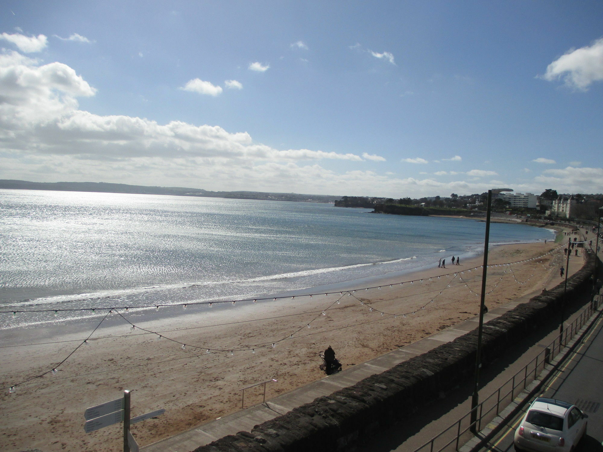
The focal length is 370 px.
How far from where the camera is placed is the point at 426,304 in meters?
27.1

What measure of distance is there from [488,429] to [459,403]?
1398 millimetres

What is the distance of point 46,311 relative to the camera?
21.6m

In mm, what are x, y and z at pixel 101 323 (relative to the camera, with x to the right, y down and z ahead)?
(-11534, 5598, 21359)

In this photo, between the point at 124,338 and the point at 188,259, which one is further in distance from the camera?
the point at 188,259

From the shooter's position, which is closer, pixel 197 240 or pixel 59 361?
pixel 59 361

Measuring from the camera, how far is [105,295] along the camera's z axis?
2786 centimetres

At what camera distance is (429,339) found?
16.6m

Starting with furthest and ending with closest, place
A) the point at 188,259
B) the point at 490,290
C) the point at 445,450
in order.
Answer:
the point at 188,259, the point at 490,290, the point at 445,450

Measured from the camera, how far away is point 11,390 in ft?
43.1

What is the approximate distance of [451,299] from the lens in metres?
28.8

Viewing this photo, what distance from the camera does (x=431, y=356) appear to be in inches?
476

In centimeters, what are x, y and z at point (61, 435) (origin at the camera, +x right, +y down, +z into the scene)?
(-681, 595, 1055)

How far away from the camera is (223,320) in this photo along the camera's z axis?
22.5 metres

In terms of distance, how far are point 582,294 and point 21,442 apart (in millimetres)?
31742

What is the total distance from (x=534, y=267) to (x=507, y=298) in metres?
22.0

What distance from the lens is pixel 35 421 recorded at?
36.9 feet

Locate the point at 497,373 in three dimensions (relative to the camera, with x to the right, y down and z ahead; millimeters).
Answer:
(6804, 5128, 12891)

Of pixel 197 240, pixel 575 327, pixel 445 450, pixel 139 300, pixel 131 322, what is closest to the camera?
pixel 445 450

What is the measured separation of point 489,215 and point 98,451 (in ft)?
37.9

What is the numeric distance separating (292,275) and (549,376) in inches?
1068

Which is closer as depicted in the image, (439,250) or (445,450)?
(445,450)

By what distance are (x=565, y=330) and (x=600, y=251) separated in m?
49.1
